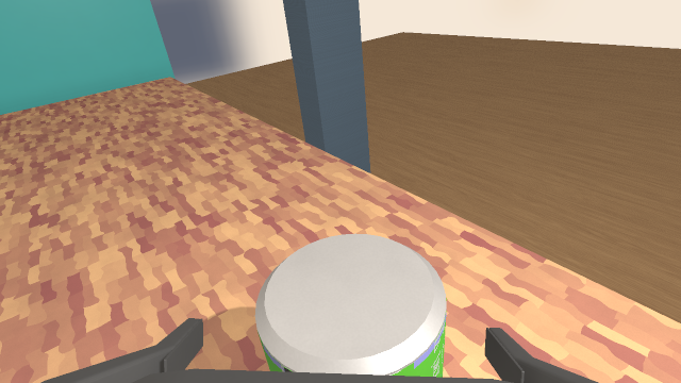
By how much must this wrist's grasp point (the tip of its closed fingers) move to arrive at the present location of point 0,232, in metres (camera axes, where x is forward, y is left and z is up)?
(0.291, 0.390, 0.006)

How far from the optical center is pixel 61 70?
95.9cm

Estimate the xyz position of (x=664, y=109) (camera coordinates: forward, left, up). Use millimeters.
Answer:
(2155, -1875, 477)

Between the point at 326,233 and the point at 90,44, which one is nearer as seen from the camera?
the point at 326,233

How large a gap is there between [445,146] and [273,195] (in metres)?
1.736

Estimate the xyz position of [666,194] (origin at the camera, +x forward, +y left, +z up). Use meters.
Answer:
(1.447, -1.268, -0.010)

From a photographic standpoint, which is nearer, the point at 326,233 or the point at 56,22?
the point at 326,233

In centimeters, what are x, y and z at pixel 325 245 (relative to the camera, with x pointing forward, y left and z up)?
(14.9, 0.6, -2.2)

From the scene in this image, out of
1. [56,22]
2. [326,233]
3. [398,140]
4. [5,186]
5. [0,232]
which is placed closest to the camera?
[326,233]

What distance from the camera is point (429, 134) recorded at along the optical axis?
2.186 metres

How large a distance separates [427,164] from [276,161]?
1.450 metres

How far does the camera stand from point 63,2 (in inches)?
36.05

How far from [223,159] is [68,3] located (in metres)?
0.757

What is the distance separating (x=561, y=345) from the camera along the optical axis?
23.4 cm

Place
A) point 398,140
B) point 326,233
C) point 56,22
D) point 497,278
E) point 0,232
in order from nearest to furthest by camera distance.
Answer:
1. point 497,278
2. point 326,233
3. point 0,232
4. point 56,22
5. point 398,140

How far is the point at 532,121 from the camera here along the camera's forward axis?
7.192 feet

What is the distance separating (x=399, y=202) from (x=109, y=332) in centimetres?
27.9

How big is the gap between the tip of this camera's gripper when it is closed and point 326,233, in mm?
226

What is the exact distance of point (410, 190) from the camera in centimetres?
166.3

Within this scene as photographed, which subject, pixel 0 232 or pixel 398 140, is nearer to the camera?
pixel 0 232

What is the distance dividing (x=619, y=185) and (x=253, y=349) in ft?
5.778

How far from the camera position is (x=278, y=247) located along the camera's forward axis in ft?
1.147

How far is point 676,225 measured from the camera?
128.9 centimetres

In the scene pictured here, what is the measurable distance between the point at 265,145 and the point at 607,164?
1731 millimetres

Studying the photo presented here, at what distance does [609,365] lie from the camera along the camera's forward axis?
0.220 meters

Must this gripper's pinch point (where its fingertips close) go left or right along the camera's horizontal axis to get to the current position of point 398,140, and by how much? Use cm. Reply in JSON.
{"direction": "right", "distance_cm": 33.4}
